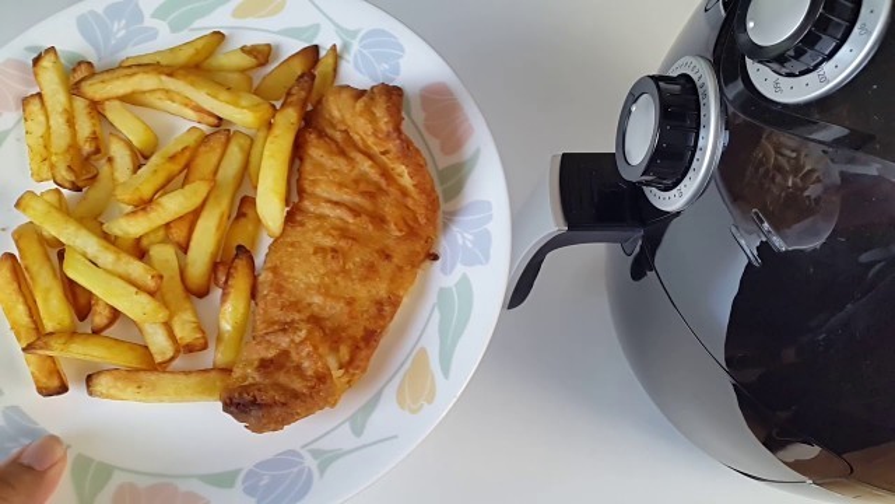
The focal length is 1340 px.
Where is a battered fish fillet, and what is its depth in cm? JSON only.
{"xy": [336, 261], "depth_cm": 60.0}
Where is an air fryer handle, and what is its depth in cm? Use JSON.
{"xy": [572, 214], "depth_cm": 55.8}
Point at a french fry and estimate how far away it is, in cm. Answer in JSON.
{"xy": [182, 86], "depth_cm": 63.0}
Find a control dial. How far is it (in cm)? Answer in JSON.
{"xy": [671, 133], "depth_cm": 49.7}
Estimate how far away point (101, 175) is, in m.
0.646
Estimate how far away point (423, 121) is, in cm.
63.8
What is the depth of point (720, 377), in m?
0.530
